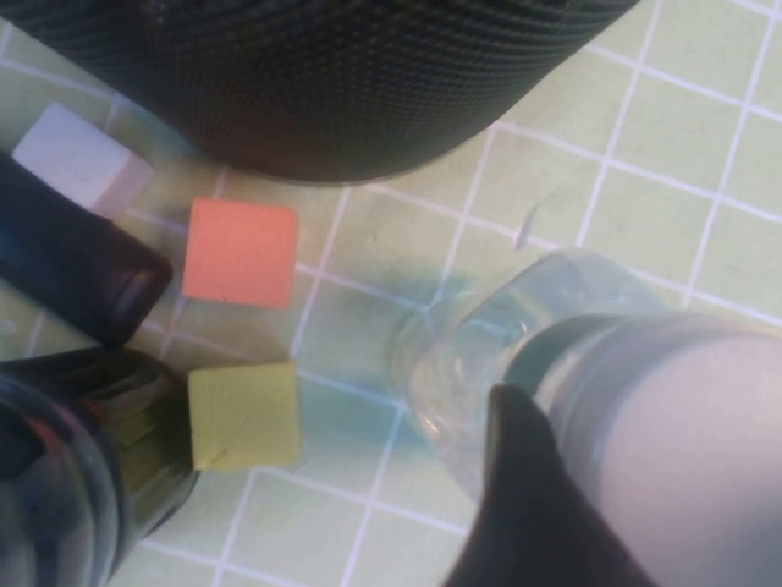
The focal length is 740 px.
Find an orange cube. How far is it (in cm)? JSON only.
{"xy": [241, 252], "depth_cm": 26.3}
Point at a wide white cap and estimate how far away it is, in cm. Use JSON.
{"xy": [710, 451], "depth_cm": 8.8}
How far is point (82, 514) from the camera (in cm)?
16.1
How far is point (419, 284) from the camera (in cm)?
30.2
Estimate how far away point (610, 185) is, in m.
0.305
